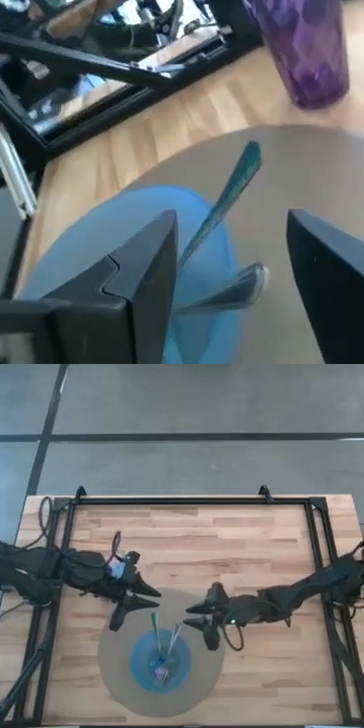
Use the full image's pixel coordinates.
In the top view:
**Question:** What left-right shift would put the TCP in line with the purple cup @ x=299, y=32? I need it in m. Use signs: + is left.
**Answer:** -0.070

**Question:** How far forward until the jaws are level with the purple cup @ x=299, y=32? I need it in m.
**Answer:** 0.229

